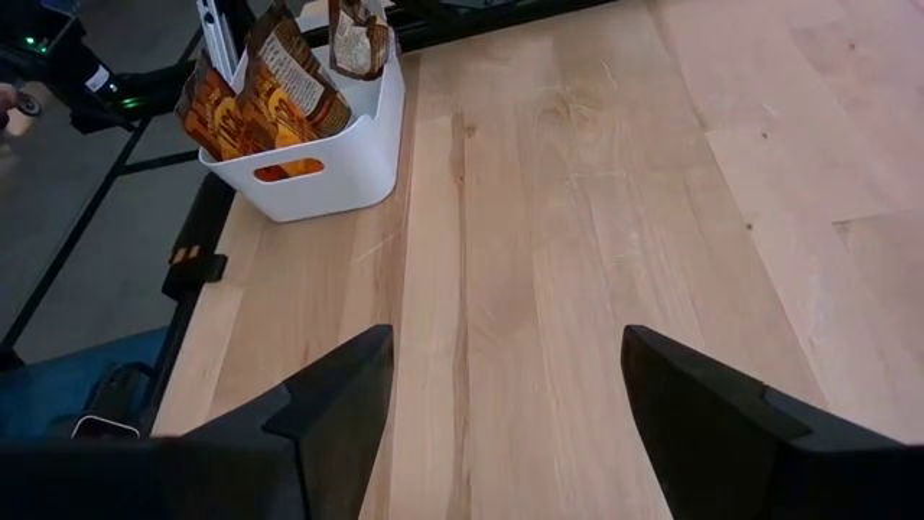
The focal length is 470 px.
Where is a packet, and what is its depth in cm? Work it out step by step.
Location: (361, 33)
Edges: (329, 40), (390, 40)
Apparent span = 390 - 329 = 61 px
Physical span ~ 5.0 cm
Distance from the camera = focal length * physical span / apparent span = 470 * 5.0 / 61 = 38.5 cm
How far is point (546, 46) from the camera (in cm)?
46.2
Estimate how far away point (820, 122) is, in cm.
33.1
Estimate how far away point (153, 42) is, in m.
2.687
